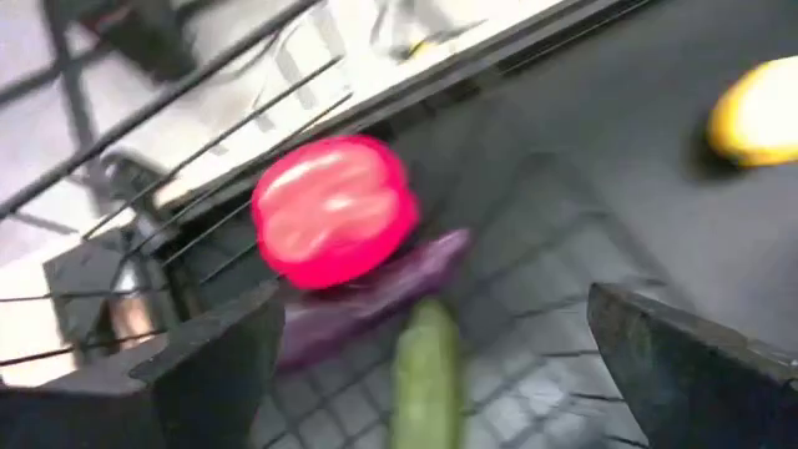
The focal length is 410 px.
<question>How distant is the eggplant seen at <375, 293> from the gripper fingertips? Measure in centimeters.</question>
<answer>12.5</answer>
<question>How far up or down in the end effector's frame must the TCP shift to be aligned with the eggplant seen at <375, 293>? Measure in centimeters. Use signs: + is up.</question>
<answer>-5.8</answer>
